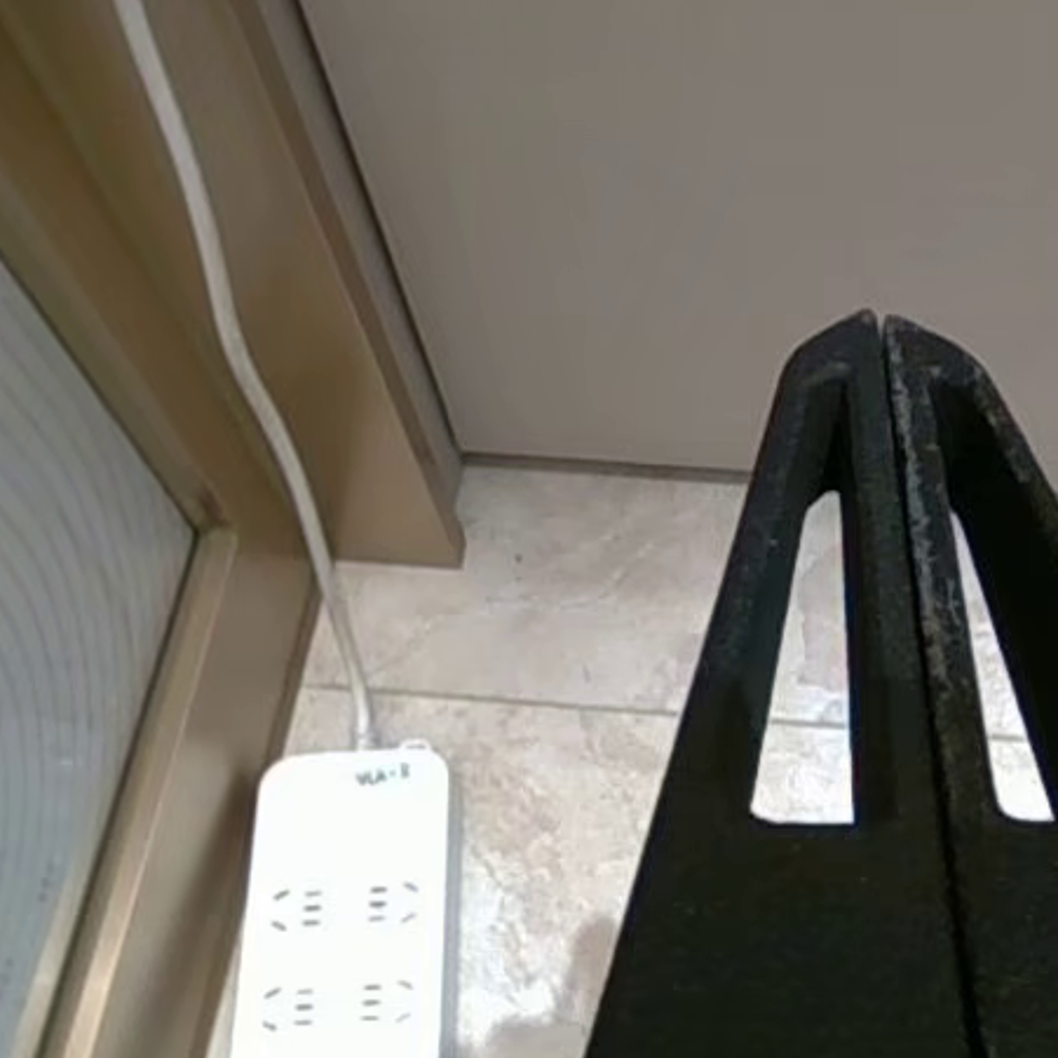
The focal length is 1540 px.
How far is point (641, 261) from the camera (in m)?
0.655
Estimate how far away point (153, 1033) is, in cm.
65.6
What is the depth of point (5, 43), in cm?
48.1
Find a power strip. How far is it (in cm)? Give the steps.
Position in the image: (338, 970)
Endpoints: (236, 974), (454, 986)
Size in the image = sqrt((454 - 236)^2 + (986 - 974)^2) = 218 px
True size ≈ 9.7 cm
Depth = focal length * true size / size in the image = 1540 * 9.7 / 218 = 68.5 cm
